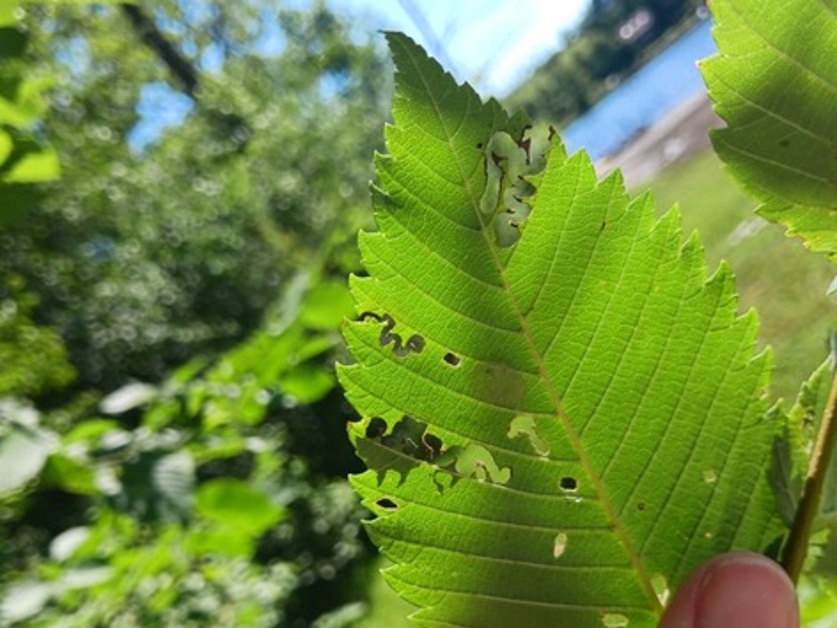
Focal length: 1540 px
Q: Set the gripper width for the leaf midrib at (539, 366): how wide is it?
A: 0.1 cm.
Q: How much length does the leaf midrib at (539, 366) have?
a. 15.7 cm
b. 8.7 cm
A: b
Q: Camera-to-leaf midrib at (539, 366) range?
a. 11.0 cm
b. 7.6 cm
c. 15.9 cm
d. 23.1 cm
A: d
